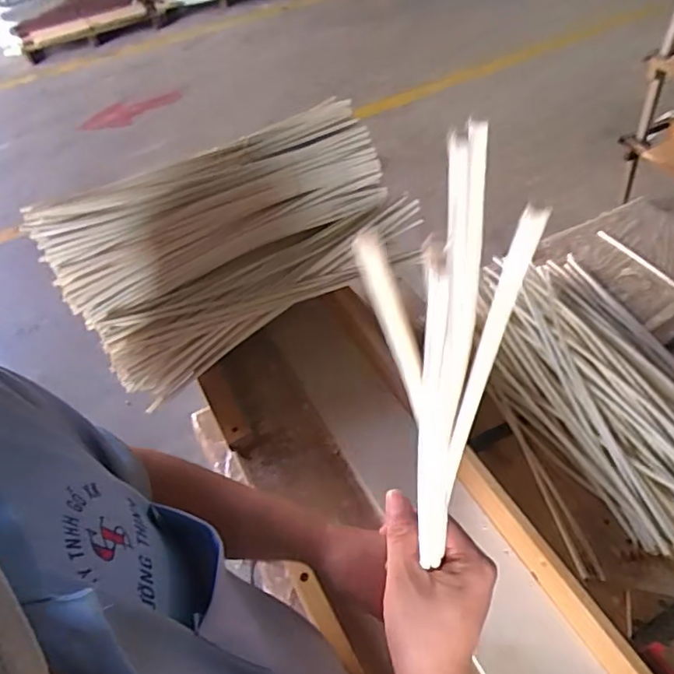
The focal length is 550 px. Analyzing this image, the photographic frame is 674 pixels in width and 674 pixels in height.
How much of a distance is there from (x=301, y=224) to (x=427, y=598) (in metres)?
0.594

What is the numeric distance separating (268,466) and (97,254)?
354 mm

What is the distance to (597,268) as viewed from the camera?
1025 mm

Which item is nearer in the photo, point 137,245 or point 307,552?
point 307,552

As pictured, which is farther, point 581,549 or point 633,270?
point 633,270

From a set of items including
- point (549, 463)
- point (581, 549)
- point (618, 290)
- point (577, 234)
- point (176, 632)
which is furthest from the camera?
point (577, 234)

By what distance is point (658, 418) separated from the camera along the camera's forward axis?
0.750 metres

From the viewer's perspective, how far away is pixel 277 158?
0.780 meters

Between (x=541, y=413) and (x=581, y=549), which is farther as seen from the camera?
(x=541, y=413)

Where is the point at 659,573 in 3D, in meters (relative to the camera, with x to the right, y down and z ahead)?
(0.380, 0.279, 0.651)

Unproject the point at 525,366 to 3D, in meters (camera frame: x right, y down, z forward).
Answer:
(0.284, 0.045, 0.830)

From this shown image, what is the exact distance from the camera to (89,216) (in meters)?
0.709

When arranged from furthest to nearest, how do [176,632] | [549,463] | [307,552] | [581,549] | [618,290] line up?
[618,290] > [549,463] > [581,549] > [307,552] > [176,632]

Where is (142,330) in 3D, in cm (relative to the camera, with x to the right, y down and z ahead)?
(-25.6, -0.9, 72.8)

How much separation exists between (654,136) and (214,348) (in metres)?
2.166

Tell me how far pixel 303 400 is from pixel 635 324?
0.582 meters

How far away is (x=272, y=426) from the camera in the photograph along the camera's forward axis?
72.8cm

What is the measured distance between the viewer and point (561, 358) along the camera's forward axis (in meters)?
0.836

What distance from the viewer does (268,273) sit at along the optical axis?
786mm

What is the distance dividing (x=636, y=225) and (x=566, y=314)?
0.403 metres

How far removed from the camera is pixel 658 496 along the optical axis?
27.05 inches

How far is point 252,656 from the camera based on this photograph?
13.33 inches

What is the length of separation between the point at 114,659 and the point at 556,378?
0.726m
